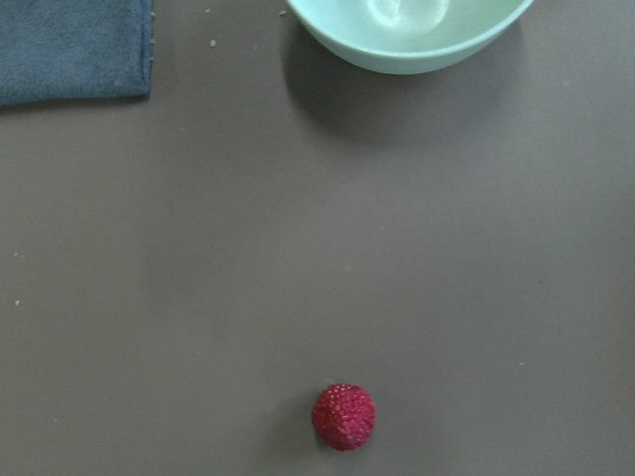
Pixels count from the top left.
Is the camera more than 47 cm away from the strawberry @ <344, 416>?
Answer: no
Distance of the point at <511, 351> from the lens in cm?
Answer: It's about 24.1 cm away.
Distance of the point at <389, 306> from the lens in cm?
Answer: 25.0 cm, roughly.
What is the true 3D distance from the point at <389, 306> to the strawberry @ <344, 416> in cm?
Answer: I'd say 6.1 cm.
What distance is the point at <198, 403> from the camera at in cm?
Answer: It's roughly 25.4 cm from the lens.
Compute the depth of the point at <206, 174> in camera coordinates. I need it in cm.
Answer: Roughly 26.9 cm.
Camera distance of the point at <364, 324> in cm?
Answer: It's 25.0 cm away.
